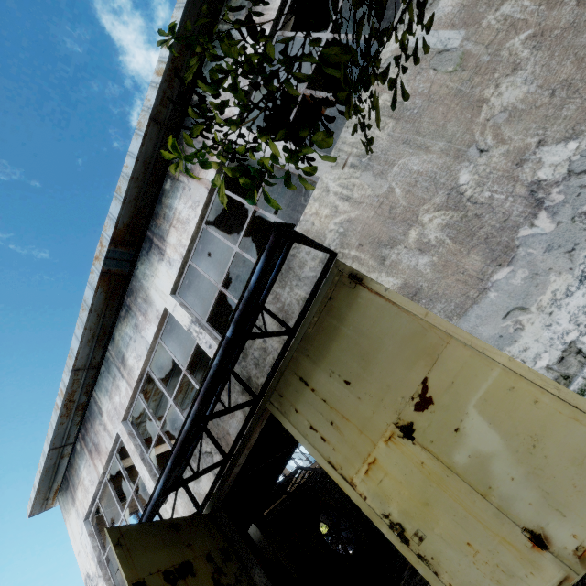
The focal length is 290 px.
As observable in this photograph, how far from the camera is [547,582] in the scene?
2969 millimetres

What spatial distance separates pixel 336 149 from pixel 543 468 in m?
4.81

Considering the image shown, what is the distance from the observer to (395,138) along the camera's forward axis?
414 centimetres

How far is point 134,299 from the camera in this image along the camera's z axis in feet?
26.6

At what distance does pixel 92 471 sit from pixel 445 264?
11.3 meters

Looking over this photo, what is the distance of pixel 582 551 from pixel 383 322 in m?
2.88

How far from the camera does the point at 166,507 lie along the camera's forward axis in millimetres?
6738

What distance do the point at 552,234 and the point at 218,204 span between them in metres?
8.26

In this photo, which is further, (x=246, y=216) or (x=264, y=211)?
(x=246, y=216)

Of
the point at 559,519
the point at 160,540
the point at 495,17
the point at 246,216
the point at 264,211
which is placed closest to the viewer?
the point at 559,519

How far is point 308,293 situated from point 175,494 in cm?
510

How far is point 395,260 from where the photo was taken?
4.05m

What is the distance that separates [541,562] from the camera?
3000 millimetres

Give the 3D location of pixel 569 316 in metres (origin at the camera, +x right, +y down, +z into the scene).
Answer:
(2.84, 0.24, 3.00)

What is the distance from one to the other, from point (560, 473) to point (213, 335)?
562 centimetres

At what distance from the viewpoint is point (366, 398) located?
4.14 meters

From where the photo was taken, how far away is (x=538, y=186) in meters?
3.20

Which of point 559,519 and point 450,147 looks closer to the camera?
point 559,519

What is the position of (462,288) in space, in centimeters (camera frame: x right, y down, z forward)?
(207, -5, 356)

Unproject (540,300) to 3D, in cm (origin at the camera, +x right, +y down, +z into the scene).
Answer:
(265, 8, 314)

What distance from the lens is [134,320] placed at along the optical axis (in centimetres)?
804

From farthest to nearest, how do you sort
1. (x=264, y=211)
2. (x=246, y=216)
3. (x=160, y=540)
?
(x=246, y=216) → (x=264, y=211) → (x=160, y=540)

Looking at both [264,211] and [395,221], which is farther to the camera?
[264,211]
